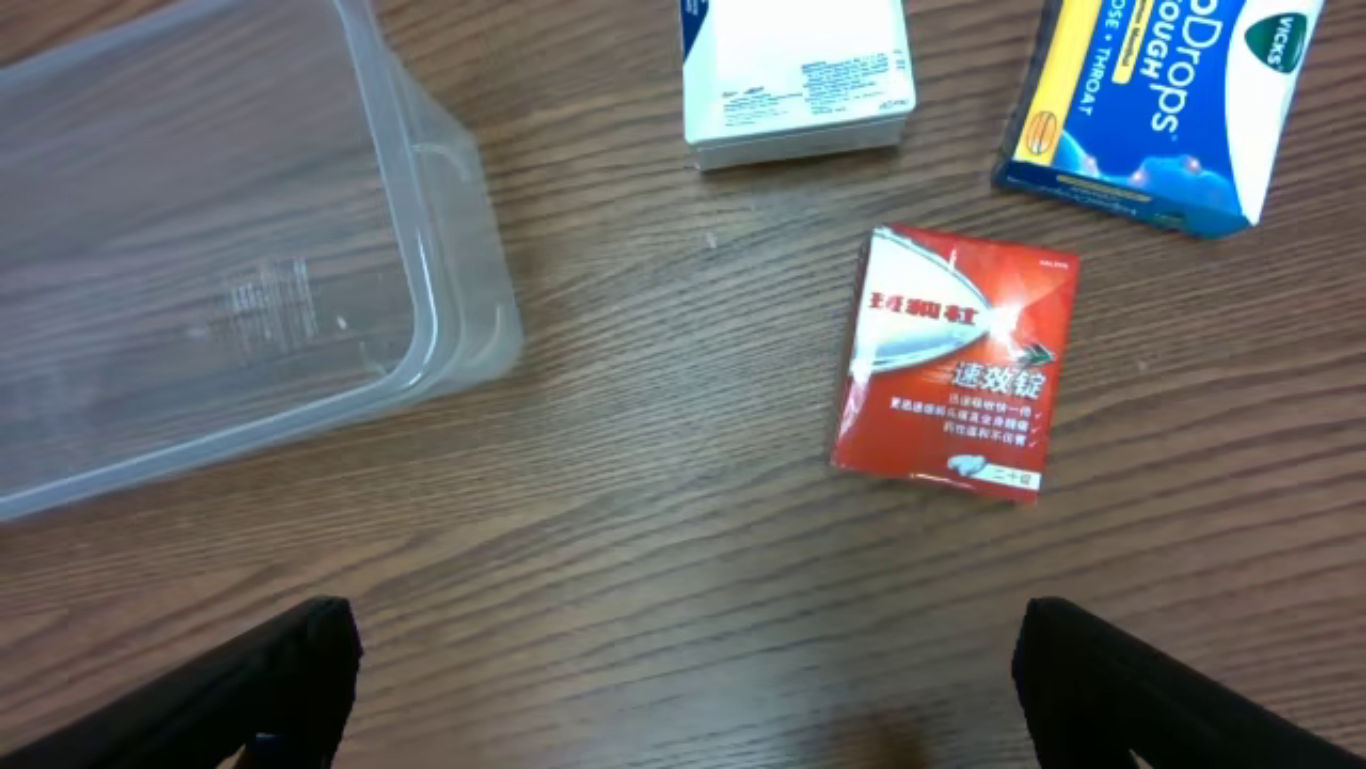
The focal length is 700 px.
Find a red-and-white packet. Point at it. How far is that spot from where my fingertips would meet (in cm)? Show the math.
Where the fingertips would meet: at (675, 636), depth ≈ 9.5 cm
Red-and-white packet: at (965, 297), depth ≈ 24.0 cm
Forward = object depth − fingertip depth = 24.0 − 9.5 = 14.5 cm
Right of the fingertips ≈ 10.0 cm
Down from the fingertips ≈ -6.4 cm
Straight-line distance = √(forward² + right² + down²) = √(14.5² + 10.0² + (-6.4)²) = 18.7 cm
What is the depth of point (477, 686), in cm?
29.4
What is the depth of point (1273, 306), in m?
0.252
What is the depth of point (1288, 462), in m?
0.250
